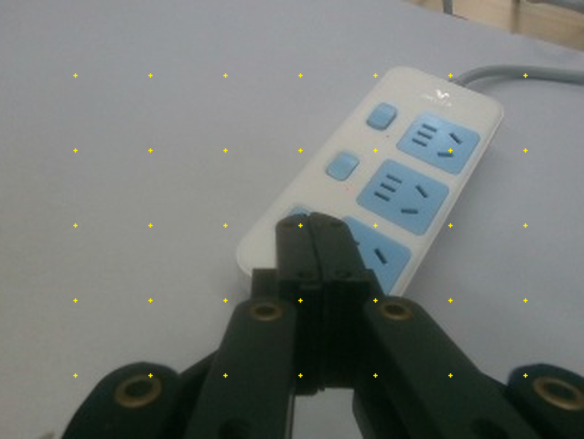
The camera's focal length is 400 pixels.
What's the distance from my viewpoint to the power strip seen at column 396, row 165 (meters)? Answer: 0.199 m
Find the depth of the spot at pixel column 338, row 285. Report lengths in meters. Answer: 0.082 m
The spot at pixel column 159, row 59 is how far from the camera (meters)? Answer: 0.292 m
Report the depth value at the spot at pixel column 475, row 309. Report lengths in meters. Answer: 0.191 m
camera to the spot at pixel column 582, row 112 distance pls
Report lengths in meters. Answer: 0.265 m
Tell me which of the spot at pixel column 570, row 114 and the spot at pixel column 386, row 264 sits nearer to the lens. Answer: The spot at pixel column 386, row 264
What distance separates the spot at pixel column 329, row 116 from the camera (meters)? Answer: 0.262 m
